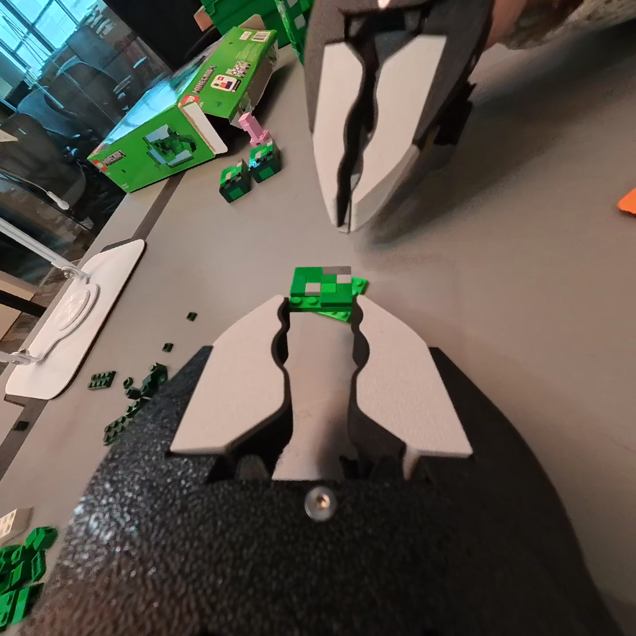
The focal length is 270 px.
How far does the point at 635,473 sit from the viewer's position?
0.092m

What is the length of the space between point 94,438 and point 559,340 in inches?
13.08

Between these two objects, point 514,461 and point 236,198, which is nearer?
point 514,461

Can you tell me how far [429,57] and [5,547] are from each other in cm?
41.8

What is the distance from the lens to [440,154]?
0.205 metres

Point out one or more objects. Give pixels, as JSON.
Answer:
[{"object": "bright green square plate", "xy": [341, 315]}]

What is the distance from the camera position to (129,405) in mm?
212

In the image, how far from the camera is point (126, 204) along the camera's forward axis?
1.677 ft

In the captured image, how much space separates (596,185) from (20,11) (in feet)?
21.643

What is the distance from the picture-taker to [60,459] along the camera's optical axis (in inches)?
9.32

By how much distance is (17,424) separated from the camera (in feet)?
0.936

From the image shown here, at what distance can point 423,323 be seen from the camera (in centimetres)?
15.0

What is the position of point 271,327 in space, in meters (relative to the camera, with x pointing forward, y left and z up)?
(0.103, 0.018, -0.004)

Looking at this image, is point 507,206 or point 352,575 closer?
point 352,575

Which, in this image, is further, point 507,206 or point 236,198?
point 236,198

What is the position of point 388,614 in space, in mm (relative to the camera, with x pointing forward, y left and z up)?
(38, -10, -42)

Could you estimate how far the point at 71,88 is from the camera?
2.565 metres

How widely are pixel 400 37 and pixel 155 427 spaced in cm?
20.7
